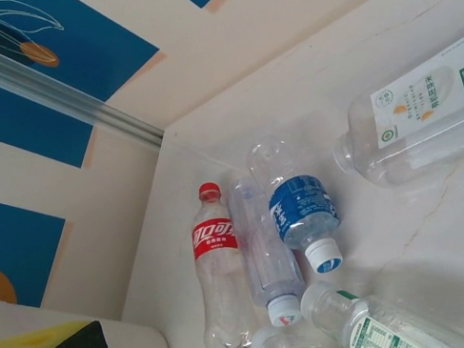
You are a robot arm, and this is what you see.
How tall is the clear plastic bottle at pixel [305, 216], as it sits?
2.5 inches
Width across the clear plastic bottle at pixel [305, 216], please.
2.2 inches
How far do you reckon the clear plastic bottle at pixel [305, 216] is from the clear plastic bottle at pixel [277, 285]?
3.0 inches
